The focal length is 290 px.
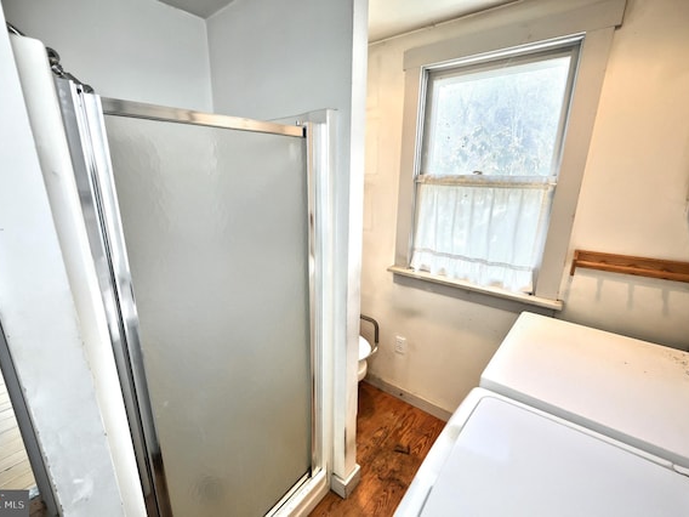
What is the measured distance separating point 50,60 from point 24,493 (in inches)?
36.7

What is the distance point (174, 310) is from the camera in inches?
30.5

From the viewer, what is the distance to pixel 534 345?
1182 millimetres

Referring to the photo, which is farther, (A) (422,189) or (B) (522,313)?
(A) (422,189)

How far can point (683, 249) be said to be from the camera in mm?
1182

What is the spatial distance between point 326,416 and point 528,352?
878 millimetres

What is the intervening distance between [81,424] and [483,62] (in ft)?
6.59

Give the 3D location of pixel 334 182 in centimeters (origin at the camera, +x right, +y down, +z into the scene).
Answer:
(-4, -29, 111)

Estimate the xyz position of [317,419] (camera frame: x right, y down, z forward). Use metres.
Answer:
(-0.13, 0.72, 1.32)

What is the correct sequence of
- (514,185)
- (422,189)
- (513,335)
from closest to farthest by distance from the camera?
(513,335)
(514,185)
(422,189)

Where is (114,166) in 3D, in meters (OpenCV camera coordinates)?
(-0.50, -0.20, 0.62)

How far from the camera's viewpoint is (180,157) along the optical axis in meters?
0.73

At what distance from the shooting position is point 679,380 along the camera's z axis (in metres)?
0.99

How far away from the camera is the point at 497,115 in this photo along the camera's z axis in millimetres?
1497

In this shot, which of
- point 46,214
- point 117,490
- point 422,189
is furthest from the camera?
point 422,189

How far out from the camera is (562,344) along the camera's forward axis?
119cm

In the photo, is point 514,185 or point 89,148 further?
point 514,185

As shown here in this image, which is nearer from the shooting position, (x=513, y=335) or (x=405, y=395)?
(x=513, y=335)

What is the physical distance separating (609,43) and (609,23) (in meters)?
0.07

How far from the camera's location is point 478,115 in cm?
154

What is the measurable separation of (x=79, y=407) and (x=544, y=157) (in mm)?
1883

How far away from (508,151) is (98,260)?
170 centimetres

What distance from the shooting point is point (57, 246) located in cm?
51
